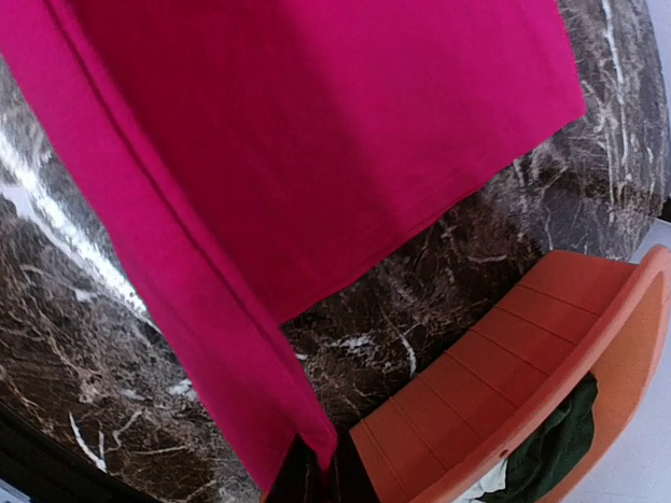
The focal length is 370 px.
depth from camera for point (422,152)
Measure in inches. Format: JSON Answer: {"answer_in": 7.9}
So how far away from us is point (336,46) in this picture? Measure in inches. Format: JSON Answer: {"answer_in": 6.4}
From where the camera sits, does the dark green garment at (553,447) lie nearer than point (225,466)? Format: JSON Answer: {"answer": false}
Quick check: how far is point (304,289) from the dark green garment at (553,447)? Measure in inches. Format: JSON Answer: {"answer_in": 12.7}
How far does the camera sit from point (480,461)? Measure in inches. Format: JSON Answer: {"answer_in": 5.8}
